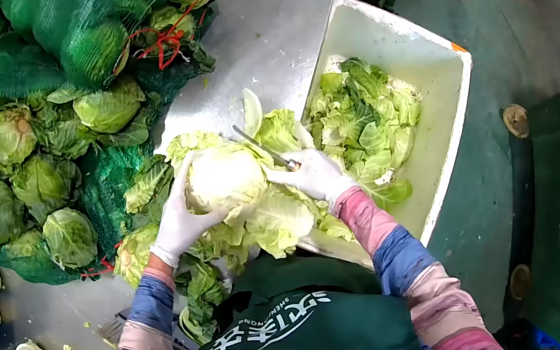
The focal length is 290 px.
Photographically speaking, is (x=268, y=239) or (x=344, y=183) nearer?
(x=344, y=183)

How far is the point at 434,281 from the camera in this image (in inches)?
12.03

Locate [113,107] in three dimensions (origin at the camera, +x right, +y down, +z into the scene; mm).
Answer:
(-317, -133, 484)

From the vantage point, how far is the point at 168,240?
0.388 metres

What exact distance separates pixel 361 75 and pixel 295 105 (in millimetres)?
535

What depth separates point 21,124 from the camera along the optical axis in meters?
0.417

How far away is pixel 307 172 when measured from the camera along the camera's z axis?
1.445 feet

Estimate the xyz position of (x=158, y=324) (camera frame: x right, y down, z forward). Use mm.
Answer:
(-162, 206, 336)

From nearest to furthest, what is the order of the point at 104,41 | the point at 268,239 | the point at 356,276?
the point at 104,41 → the point at 356,276 → the point at 268,239

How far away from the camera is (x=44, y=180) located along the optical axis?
474 mm

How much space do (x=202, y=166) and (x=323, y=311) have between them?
0.283 meters

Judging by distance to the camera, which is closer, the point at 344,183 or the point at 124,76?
the point at 344,183

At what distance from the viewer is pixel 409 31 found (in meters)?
0.684

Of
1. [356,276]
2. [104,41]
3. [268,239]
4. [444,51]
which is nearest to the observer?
[104,41]

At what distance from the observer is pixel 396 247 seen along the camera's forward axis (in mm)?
349

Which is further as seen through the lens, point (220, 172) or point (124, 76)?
point (124, 76)

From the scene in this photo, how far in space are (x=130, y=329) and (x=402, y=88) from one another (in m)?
1.093

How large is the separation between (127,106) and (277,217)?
372mm

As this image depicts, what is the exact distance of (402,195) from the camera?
2.664 feet

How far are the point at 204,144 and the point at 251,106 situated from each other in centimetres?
11.7

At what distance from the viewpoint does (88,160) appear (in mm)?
590

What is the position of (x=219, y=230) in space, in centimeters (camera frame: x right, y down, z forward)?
(-10.5, 9.7, 49.6)

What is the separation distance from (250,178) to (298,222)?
15.4 cm
